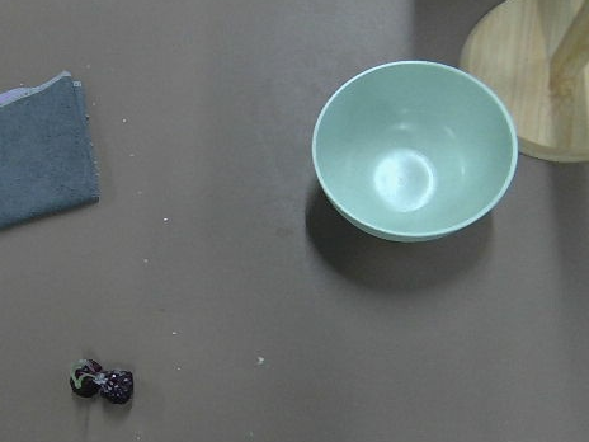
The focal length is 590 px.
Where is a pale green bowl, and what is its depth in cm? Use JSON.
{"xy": [414, 141], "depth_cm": 44.6}
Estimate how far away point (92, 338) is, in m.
0.460
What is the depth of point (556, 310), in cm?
40.8
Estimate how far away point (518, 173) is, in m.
0.440
